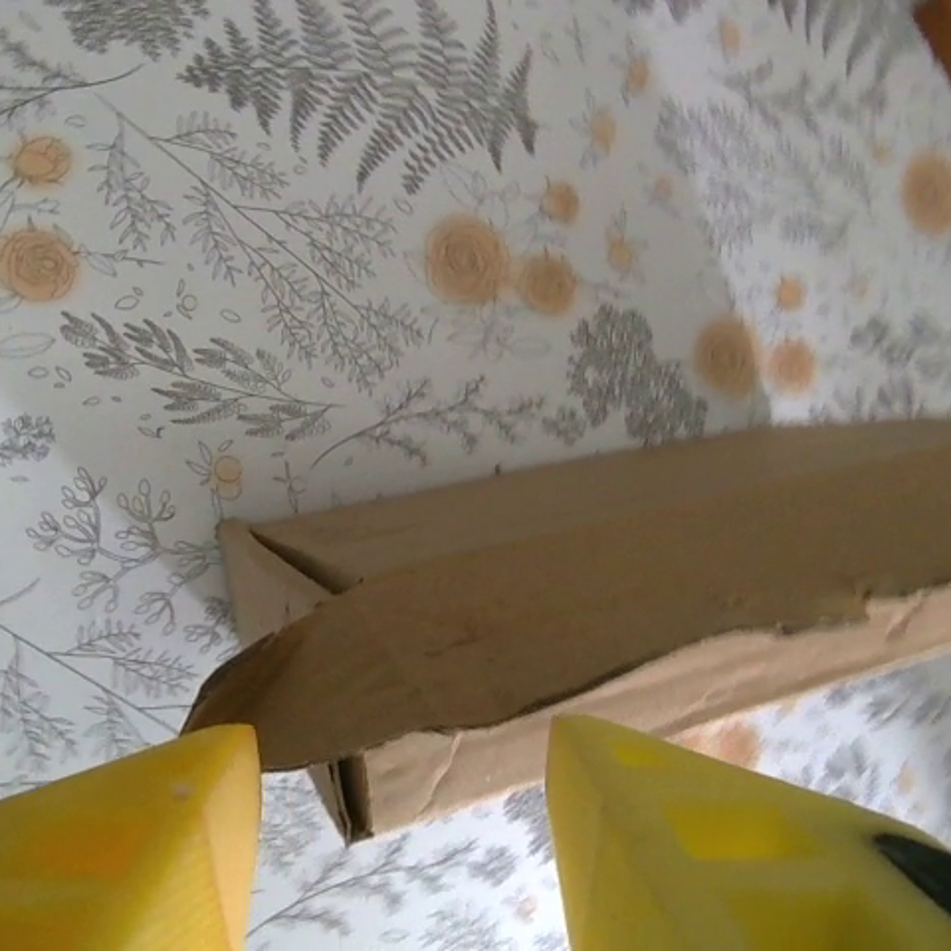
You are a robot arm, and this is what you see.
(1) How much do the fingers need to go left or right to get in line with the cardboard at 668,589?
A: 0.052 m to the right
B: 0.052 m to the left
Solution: A
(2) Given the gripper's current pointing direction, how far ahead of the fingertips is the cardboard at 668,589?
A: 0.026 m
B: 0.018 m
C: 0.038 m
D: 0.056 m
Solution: D
